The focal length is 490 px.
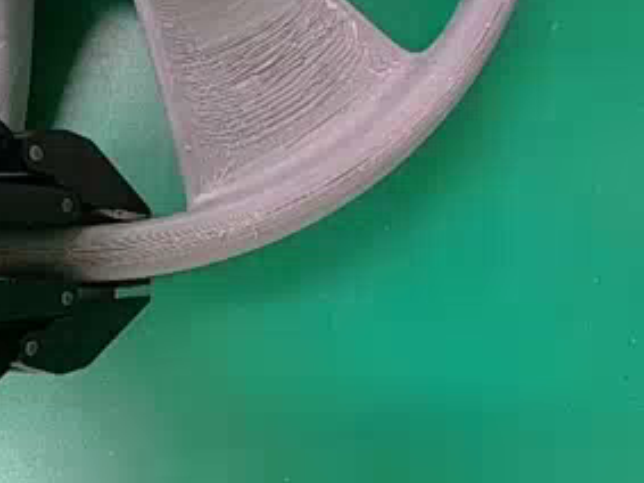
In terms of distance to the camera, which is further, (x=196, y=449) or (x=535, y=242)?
(x=535, y=242)

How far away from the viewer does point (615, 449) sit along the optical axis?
21.8 centimetres

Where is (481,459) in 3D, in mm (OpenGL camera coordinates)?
(69, -94, -206)

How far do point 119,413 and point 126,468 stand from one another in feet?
0.068

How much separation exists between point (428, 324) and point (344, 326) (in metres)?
0.036

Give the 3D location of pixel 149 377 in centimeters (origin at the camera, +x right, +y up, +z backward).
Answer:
(-6.4, -5.1, -18.5)

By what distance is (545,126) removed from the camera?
0.214 meters

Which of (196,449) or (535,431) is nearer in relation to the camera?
(196,449)

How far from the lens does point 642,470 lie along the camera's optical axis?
0.723 feet

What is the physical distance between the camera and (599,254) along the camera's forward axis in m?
0.218

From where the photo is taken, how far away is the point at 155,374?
0.186m

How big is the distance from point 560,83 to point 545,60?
0.041ft

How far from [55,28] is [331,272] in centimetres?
13.5

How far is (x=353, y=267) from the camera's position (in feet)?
0.651

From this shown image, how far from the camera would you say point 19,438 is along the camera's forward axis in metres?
0.178

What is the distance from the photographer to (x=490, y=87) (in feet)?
0.688

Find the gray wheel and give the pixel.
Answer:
(296,199)
